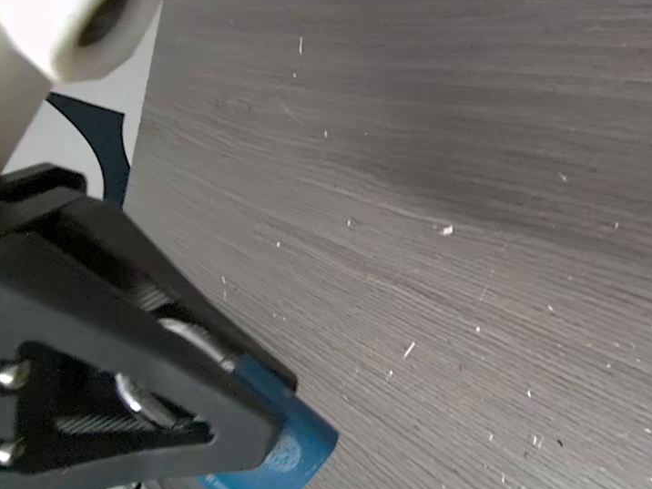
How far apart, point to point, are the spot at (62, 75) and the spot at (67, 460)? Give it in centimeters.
Just about 9 centimeters.

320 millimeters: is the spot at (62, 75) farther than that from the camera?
No

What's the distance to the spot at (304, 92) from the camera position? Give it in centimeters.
Roughly 39 centimeters.

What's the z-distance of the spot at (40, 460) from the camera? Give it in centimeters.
The spot at (40, 460) sits about 16 centimeters away.

